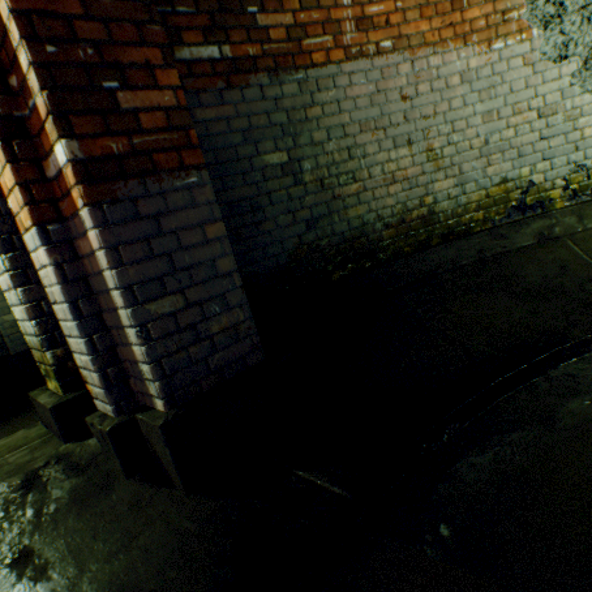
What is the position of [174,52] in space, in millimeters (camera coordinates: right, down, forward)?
(-796, -1563, 2837)

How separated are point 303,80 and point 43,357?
273cm

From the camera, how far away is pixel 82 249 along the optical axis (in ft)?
6.74

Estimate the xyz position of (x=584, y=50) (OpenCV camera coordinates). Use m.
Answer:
(2.48, -2.09, 3.84)

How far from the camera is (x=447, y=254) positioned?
3.94 m

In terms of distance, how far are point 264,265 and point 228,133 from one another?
0.96 meters

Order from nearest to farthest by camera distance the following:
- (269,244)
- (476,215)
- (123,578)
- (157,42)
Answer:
(123,578) → (157,42) → (269,244) → (476,215)

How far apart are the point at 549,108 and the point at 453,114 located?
88cm

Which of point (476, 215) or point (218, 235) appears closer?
point (218, 235)

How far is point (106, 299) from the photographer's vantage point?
6.75 feet

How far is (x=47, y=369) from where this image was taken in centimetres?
241

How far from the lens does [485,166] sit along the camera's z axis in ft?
13.2

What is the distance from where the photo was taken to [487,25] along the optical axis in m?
3.81

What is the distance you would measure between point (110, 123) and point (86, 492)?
5.69 ft

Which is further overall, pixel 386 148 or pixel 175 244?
pixel 386 148

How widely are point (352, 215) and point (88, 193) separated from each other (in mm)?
2319

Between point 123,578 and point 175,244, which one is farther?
point 175,244

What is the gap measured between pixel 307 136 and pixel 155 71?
157 cm

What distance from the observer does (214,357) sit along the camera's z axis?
7.20 ft

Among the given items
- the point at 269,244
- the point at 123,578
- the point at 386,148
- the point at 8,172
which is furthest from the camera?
the point at 386,148

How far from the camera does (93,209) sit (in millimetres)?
1839

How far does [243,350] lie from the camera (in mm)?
2318

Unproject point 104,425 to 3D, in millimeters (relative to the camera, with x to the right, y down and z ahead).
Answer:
(-969, 659, 2040)
